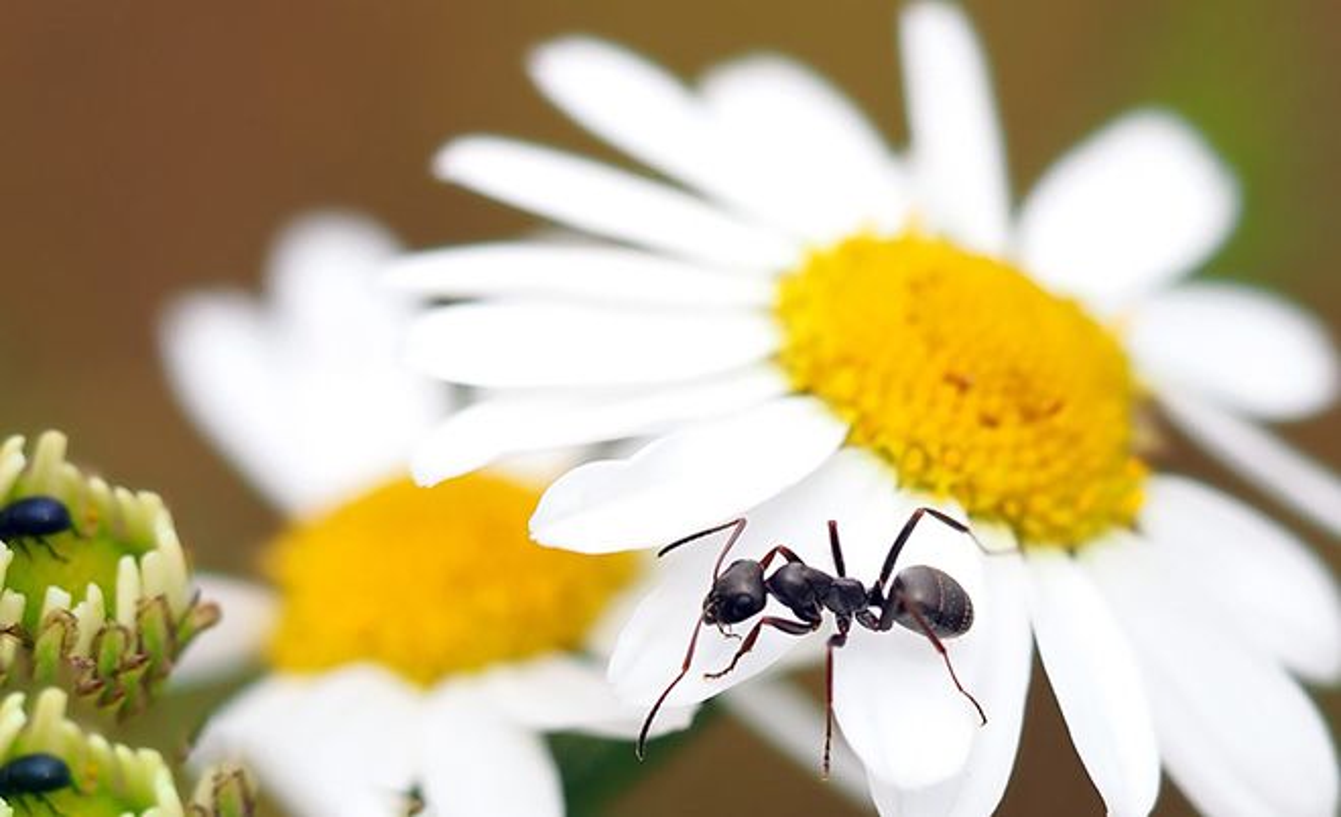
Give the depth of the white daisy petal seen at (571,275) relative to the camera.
3.8 inches
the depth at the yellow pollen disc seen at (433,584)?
4.1 inches
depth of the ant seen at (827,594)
3.5 inches
